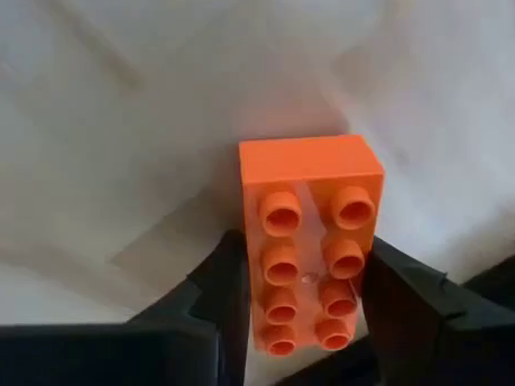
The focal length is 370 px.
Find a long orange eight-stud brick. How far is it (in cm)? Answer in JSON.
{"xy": [309, 235], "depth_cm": 9.0}
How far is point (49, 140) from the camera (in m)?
0.088
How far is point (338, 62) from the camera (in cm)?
8.9
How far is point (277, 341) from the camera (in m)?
0.108
